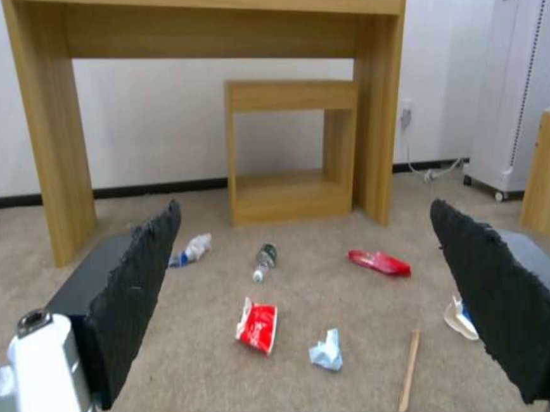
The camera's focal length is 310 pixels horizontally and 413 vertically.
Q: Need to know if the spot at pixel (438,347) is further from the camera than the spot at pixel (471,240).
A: Yep.
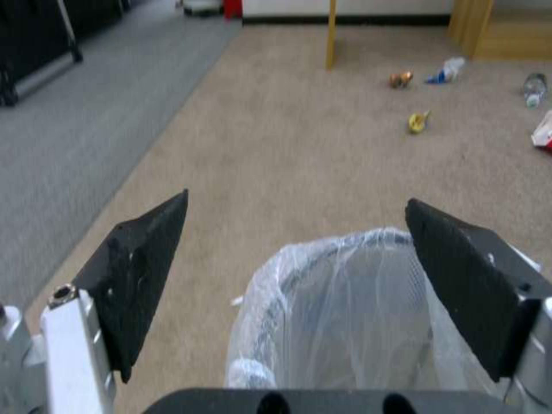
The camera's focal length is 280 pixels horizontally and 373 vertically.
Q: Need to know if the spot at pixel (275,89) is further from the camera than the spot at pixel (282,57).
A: Nope.
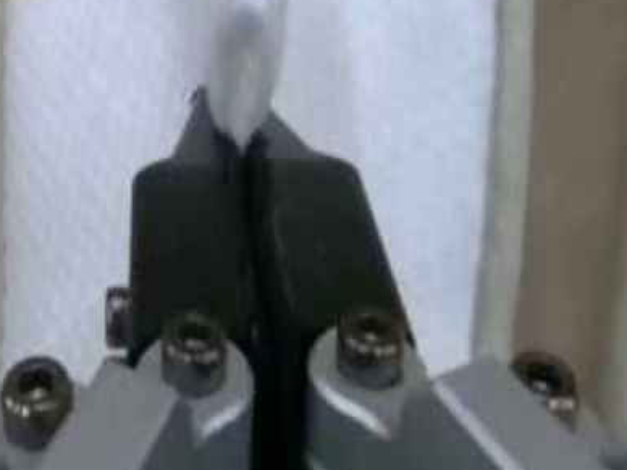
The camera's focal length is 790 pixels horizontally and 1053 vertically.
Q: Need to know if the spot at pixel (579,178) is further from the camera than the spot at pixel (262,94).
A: Yep.
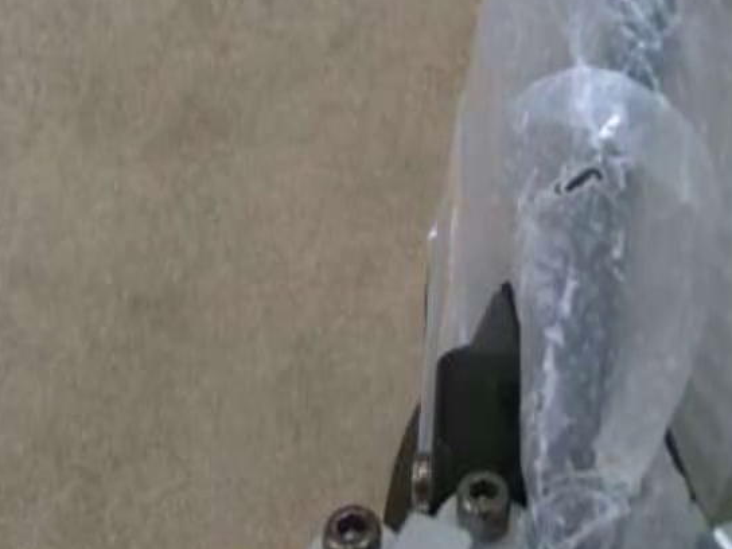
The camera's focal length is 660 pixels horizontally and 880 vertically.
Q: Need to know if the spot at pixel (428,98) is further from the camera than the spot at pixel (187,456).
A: Yep.
